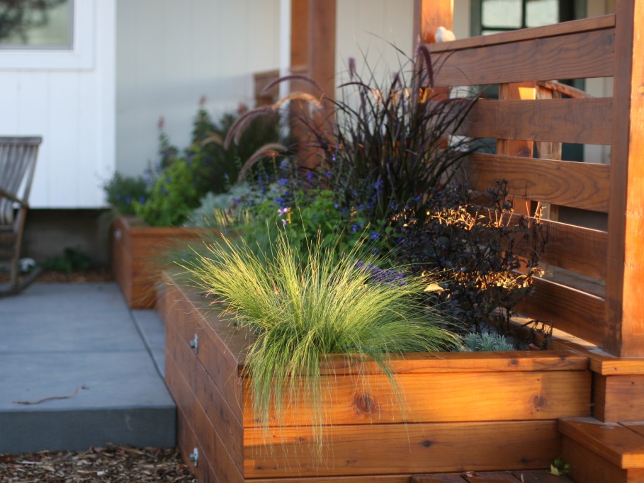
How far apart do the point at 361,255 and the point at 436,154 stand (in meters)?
0.55

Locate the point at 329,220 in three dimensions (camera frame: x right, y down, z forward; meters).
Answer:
(0.03, -0.08, 3.32)

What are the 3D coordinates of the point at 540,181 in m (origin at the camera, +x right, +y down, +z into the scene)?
(0.70, -0.19, 2.85)

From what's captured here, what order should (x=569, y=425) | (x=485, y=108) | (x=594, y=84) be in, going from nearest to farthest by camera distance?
(x=569, y=425) → (x=485, y=108) → (x=594, y=84)

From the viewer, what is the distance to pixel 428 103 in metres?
3.34

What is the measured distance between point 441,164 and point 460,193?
41 cm

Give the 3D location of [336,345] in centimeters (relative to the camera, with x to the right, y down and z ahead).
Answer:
(4, 28, 244)

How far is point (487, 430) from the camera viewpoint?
2436 mm

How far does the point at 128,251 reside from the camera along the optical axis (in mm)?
5575

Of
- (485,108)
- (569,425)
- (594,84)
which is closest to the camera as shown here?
(569,425)

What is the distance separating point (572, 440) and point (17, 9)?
5.68 meters

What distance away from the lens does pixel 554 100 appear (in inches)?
107

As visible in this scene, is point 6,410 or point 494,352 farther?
point 6,410

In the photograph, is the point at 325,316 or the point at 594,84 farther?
the point at 594,84

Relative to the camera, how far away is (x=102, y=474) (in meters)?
3.11

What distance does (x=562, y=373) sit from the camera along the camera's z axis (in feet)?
8.05

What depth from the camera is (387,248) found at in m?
3.11

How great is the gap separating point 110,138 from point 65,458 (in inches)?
153

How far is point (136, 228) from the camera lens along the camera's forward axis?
17.7ft

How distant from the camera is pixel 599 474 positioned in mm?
2275

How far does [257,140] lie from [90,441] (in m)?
3.01

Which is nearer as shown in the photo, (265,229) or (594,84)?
(265,229)

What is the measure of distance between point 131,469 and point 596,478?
1.65 meters
